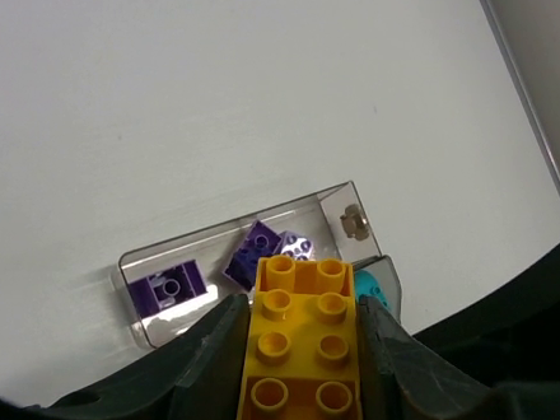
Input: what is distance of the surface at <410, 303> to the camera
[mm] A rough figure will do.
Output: 547
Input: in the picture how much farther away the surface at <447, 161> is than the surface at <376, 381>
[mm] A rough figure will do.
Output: 542
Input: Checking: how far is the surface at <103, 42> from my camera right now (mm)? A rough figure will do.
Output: 484
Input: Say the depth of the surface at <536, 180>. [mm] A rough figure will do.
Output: 693
